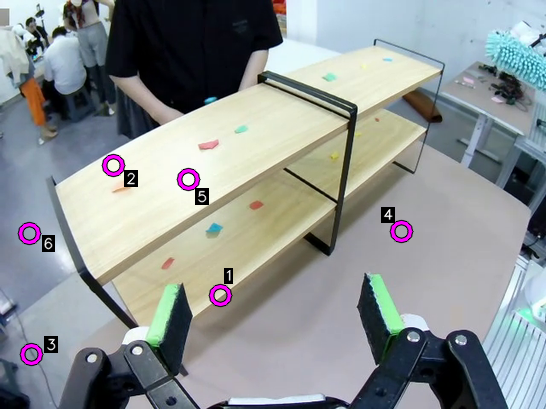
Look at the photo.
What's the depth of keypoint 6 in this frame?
1.790 metres
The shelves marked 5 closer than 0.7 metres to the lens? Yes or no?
yes
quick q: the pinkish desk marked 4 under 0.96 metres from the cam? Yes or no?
yes
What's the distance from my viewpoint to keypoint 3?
1.136 metres
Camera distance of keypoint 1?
0.446 metres
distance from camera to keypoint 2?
0.380 metres
